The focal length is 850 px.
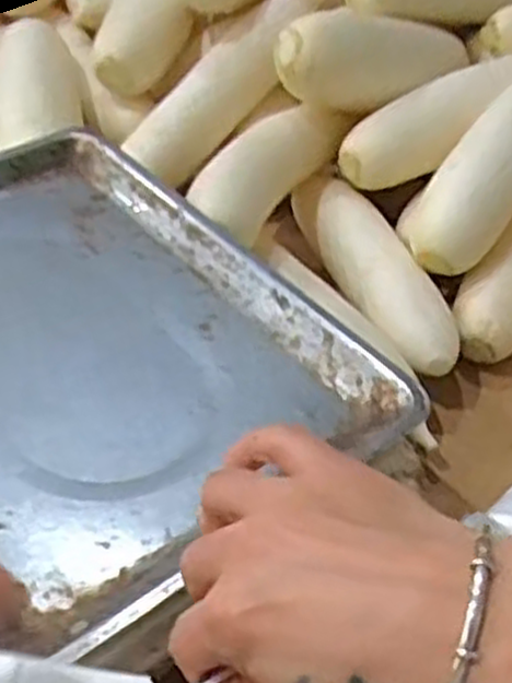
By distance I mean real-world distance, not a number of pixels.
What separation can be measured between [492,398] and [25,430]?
1.053 ft

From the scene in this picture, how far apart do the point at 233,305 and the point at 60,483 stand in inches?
5.93

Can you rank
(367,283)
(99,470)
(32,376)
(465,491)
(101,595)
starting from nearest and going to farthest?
(101,595)
(99,470)
(32,376)
(465,491)
(367,283)

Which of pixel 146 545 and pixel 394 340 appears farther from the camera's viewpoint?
pixel 394 340

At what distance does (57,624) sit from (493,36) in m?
0.582

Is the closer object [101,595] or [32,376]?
[101,595]

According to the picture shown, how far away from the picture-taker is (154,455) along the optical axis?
16.54 inches

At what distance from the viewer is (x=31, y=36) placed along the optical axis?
2.382 ft

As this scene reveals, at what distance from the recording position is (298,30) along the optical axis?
2.068 ft

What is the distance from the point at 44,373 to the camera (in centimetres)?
46.3

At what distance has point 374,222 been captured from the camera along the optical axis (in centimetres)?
64.3

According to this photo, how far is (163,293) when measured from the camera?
505 mm

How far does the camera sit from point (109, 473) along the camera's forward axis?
1.346ft

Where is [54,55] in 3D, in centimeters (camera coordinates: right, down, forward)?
(-17.0, -24.0, 73.5)

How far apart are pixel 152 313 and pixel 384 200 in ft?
0.874

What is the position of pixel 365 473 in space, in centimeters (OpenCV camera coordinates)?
(3.4, 4.1, 26.2)

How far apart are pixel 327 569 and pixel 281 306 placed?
0.266 meters

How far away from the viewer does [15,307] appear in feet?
1.631

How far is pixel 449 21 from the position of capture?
727 mm

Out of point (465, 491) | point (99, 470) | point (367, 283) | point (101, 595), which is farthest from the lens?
point (367, 283)

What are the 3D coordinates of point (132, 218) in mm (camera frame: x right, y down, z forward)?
(-78, -78, 548)

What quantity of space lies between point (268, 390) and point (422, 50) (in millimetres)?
387

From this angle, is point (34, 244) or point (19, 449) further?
point (34, 244)
